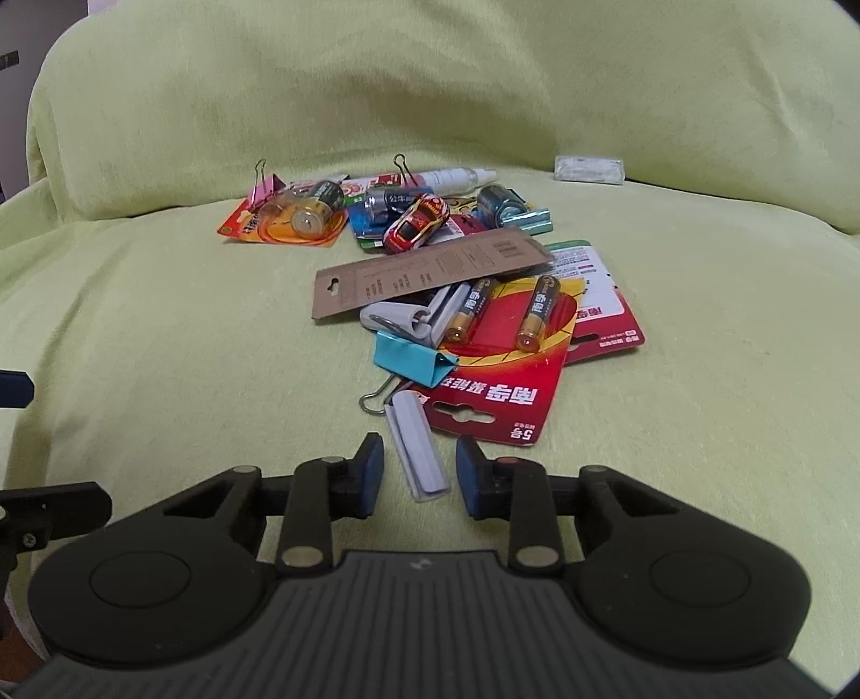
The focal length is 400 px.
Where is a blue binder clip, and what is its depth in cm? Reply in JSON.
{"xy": [414, 360], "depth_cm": 19.6}
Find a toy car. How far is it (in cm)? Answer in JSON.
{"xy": [416, 223], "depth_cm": 29.7}
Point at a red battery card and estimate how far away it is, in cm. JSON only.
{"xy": [499, 376], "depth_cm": 19.4}
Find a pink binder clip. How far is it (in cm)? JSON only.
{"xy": [266, 185], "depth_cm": 33.7}
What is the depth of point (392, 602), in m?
0.05
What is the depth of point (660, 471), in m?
0.14
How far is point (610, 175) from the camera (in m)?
0.40
